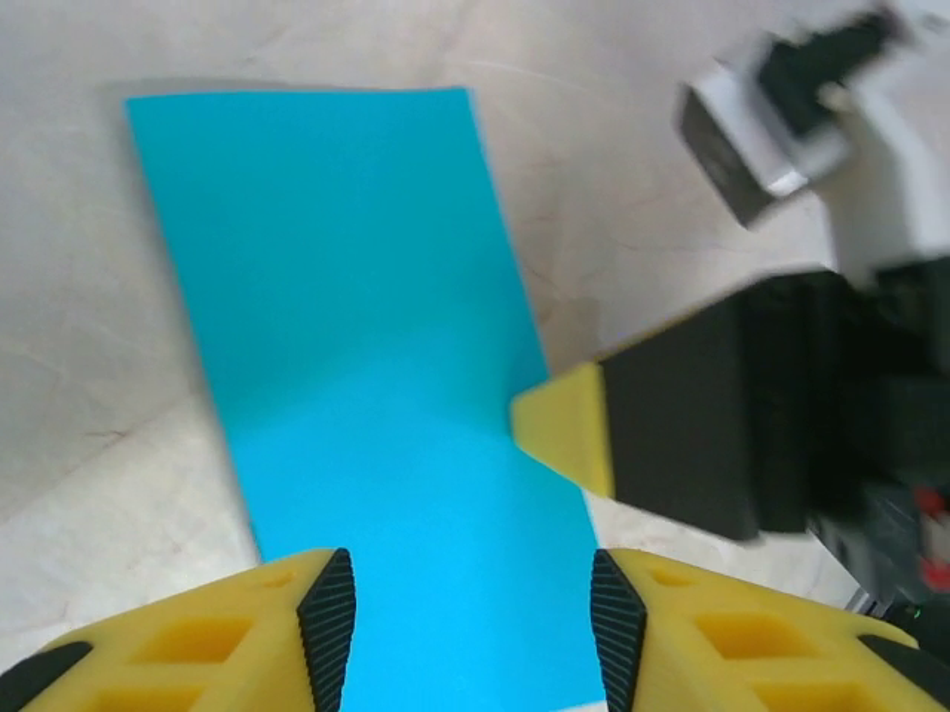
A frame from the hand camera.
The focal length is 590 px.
**Question:** How much does the wrist need to advance for the fingertips to be even with the blue paper @ x=334, y=229 (centimeters)?
**Answer:** About 8.5 cm.

**Question:** How far up or down in the gripper frame must the TCP shift to be aligned with the blue paper @ x=334, y=229 (centimeters)?
**Answer:** Up: 3.6 cm.

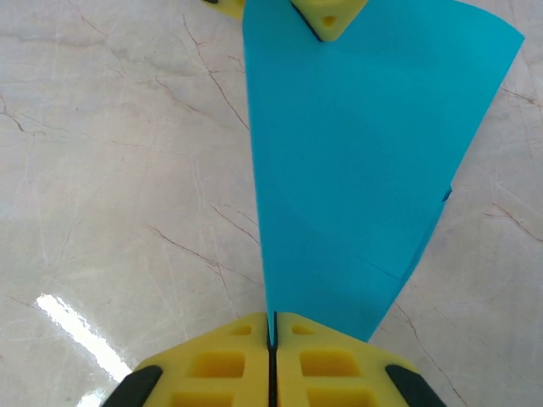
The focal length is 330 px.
**Question:** How much does the wrist need to advance for the fingertips to be even with the blue paper @ x=366, y=118 (centimeters)?
**Answer:** About 5.6 cm.

**Question:** How far up or down in the gripper frame must the TCP shift to be aligned with the blue paper @ x=366, y=118 (centimeters)?
**Answer:** Up: 4.7 cm.

